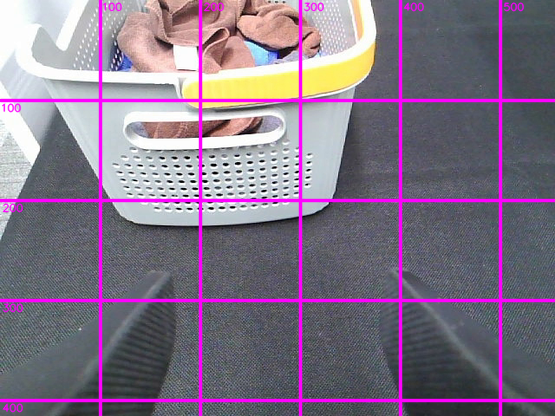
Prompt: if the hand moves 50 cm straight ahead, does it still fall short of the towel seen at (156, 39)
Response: nope

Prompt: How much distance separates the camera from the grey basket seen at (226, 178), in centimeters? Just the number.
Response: 36.3

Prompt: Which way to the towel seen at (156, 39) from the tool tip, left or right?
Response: left

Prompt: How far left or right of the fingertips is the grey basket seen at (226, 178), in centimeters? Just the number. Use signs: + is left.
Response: +3.8

